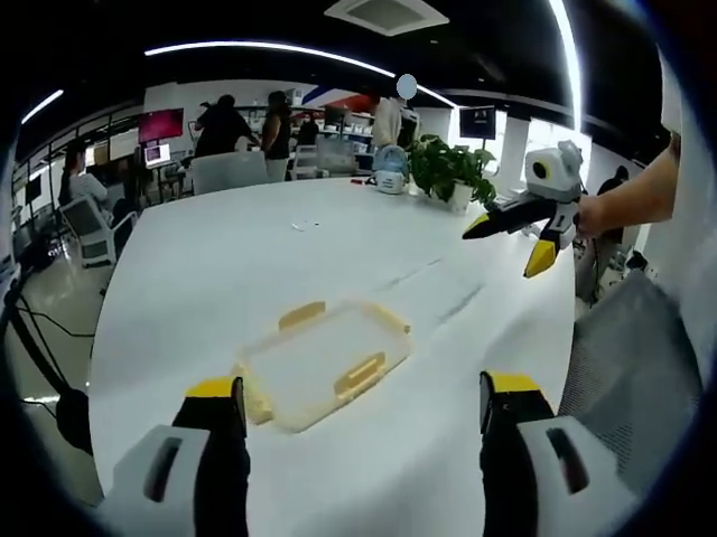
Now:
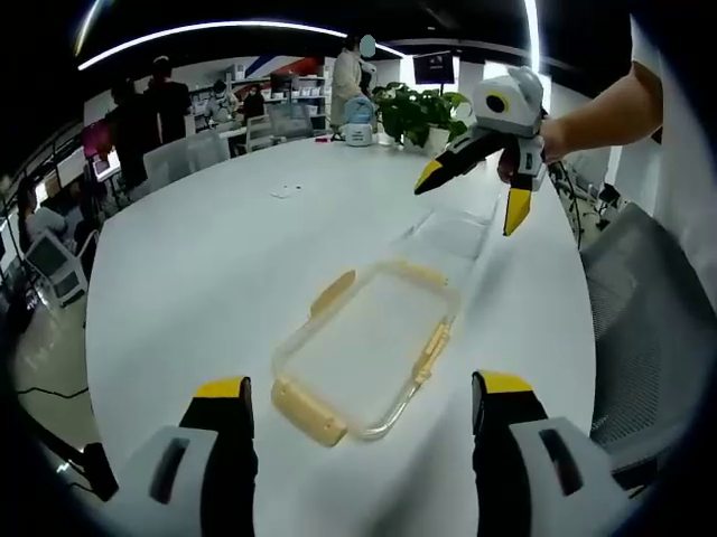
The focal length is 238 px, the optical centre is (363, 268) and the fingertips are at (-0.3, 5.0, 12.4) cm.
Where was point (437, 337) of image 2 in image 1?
[366, 368]
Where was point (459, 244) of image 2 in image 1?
[440, 300]
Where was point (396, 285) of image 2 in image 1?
[359, 322]
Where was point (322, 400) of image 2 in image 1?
[265, 392]
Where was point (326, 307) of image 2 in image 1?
[292, 324]
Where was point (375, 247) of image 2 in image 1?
[361, 288]
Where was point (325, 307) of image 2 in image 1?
[291, 324]
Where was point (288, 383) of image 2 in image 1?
[244, 371]
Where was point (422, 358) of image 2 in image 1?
[344, 381]
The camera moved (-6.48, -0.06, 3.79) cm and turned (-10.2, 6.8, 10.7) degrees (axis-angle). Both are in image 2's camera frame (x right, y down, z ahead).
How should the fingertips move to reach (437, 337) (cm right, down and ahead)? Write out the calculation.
Same point in image 1: (366, 368)
Lens distortion: small
Corrected for the turn = (366, 368) rotated by (10.2, -6.8, -10.7) degrees = (352, 322)
Parallax in x = 352 - 437 = -85 px
Pixels from centre = 352 - 363 = -11 px
Depth = (focal length * move right - pixels from centre * move ahead) / parallax = (238 * (-6.48) - (-11) * 3.79) / (-85) = (-1542.24 - (-41.69)) / (-85) = -1500.55 / (-85) = 17.7 cm
Right of the camera: about 5.9 cm
Down from the camera: about 5.5 cm
From the fingertips = (right, down, depth) - fingertips = (5.9, 5.5, 17.7) - (-0.3, 5.0, 12.4) = (6.2, 0.5, 5.3) cm
Between the fingers? no
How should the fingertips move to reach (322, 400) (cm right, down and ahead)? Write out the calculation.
Same point in image 1: (265, 392)
Lens distortion: too large to triangulate
Estimated depth: about 15.7 cm
Right of the camera: about -3.1 cm
Down from the camera: about 10.0 cm
From the fingertips = (right, down, depth) - fingertips = (-3.1, 10.0, 15.7) - (-0.3, 5.0, 12.4) = (-2.8, 5.0, 3.3) cm
Between the fingers? no
